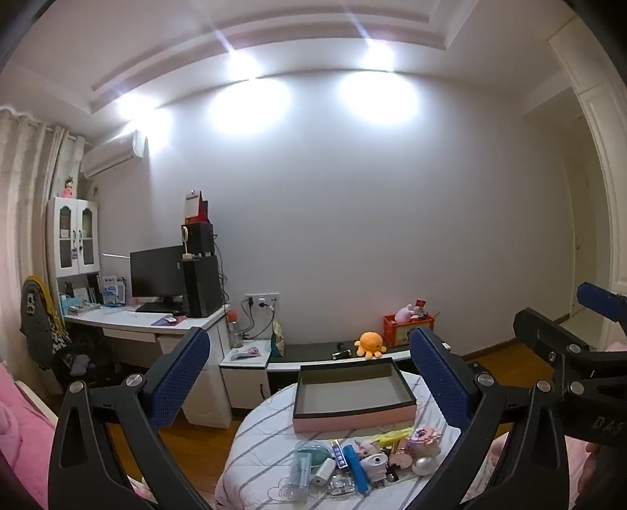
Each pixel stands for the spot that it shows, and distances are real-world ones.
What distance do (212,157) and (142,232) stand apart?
0.85 metres

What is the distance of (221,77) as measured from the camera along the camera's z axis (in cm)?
147.1

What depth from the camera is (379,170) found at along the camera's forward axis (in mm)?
1545

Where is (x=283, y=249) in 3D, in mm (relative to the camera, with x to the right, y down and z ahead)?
(-158, -58, 1600)

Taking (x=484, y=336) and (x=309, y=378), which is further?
(x=484, y=336)

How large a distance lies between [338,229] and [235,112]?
3.990 ft

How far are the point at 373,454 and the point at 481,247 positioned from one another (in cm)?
179.7

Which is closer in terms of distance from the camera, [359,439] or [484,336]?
[359,439]

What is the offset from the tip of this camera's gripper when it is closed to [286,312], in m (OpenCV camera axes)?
(-0.147, 0.340, 1.491)

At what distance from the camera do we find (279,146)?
1.57 meters

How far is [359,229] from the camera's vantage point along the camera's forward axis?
157.1 centimetres

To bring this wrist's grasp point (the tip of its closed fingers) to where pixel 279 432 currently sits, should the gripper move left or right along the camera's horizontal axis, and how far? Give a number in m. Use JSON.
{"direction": "left", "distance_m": 0.060}

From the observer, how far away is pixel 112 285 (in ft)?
5.43

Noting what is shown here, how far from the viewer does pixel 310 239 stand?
1.59m

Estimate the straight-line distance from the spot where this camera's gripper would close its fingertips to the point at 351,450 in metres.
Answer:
0.36

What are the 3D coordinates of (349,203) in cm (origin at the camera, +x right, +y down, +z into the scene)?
(27.7, -36.4, 156.5)

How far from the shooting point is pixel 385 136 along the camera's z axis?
60.25 inches

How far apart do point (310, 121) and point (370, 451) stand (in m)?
1.82

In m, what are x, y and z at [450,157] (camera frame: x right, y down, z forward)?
(1.103, -0.776, 1.513)

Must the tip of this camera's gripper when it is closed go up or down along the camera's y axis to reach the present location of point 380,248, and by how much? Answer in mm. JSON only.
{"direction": "up", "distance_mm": 99}

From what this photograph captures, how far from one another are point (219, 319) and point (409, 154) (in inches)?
67.90

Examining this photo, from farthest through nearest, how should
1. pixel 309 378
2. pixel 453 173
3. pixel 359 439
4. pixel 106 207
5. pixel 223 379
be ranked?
1. pixel 106 207
2. pixel 453 173
3. pixel 223 379
4. pixel 309 378
5. pixel 359 439

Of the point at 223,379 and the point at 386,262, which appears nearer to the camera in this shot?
the point at 223,379

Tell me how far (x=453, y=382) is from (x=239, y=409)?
161.5cm

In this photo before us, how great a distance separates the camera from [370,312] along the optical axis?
159.4 centimetres

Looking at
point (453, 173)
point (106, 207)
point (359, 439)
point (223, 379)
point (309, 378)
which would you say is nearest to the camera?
point (359, 439)

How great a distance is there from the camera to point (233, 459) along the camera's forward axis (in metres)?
0.33
